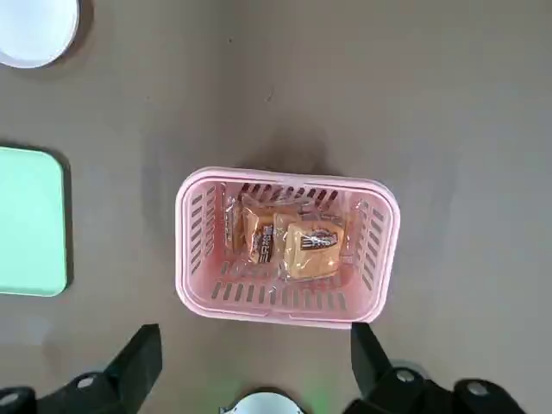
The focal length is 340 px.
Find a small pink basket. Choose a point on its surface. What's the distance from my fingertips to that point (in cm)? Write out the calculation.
Where the fingertips would meet: at (258, 325), depth ≈ 15.6 cm
Small pink basket: at (285, 303), depth ≈ 46.5 cm
Ahead = object depth - fingertip depth = 46.5 - 15.6 = 30.9 cm
Right of the fingertips ≈ 2.0 cm
Down from the fingertips ≈ 7.7 cm
Distance = sqrt(ahead^2 + right^2 + down^2) = sqrt(30.9^2 + 2.0^2 + 7.7^2) = 31.9 cm
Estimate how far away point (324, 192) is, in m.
0.533
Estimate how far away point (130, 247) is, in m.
0.590
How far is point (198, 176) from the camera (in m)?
0.400
